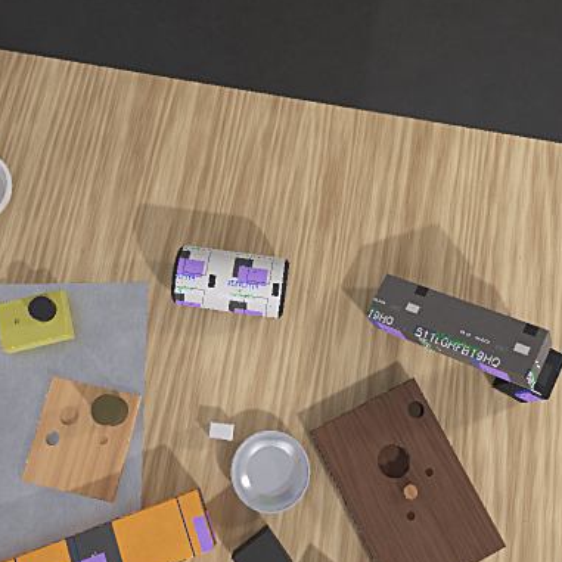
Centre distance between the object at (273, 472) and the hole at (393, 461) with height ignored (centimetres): 13.0 cm
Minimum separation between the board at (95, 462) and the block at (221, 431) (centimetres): 8.1 cm
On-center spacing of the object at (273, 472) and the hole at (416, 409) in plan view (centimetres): 16.9 cm
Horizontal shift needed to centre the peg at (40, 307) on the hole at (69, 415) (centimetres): 11.6 cm
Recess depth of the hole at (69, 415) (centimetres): 0.5 cm
